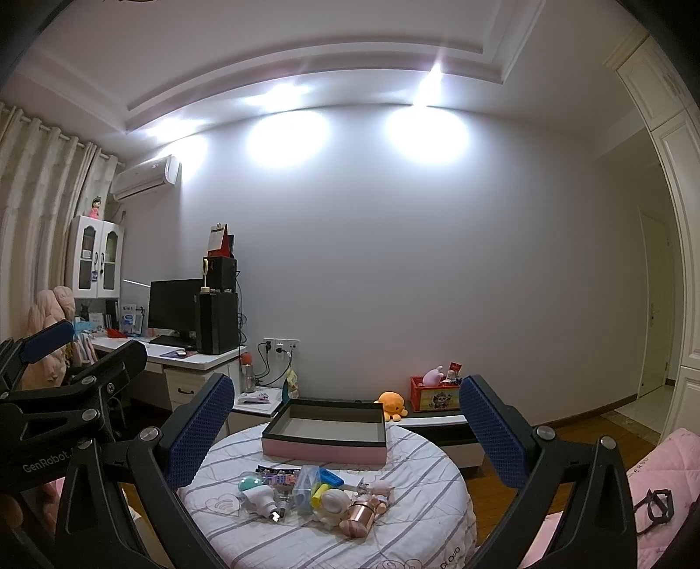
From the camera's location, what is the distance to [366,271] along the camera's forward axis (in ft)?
5.496

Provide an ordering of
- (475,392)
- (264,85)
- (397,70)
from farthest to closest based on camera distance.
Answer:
(264,85), (397,70), (475,392)

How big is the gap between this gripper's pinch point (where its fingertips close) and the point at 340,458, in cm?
48.6

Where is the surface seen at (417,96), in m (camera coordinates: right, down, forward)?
(0.545, -1.534, 1.555)

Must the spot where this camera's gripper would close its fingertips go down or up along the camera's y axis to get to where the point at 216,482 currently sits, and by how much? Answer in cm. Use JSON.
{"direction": "down", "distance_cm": 31.3}

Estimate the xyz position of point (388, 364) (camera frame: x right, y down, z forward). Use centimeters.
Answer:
(27.7, 40.9, 165.8)

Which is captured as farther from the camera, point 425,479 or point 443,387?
point 443,387

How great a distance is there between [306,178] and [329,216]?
33.8cm

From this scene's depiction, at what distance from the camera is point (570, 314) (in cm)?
153.3

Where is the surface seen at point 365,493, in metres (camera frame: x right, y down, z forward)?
(0.039, 0.357, 0.403)

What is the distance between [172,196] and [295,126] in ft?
3.894

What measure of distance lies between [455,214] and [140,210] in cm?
266.3

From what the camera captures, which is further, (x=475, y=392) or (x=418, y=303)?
(x=418, y=303)

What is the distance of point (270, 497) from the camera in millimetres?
342

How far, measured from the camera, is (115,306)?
6.015 ft

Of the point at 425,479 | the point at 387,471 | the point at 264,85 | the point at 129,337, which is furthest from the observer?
the point at 129,337

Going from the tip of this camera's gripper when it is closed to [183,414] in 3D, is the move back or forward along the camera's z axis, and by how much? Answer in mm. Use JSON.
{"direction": "back", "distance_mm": 50}

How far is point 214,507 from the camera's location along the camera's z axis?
31.4 centimetres

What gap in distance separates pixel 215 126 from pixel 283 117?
65.6 cm

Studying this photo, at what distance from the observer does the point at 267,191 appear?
1.743 m

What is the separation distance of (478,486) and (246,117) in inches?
121.41

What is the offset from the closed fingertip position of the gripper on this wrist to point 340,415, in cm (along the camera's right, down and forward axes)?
(-1.5, 29.6, 60.0)

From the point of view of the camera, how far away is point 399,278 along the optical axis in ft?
5.442

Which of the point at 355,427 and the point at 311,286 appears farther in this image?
the point at 311,286

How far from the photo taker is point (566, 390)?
4.994 feet

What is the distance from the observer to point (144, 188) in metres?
1.752

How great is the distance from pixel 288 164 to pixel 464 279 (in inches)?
56.81
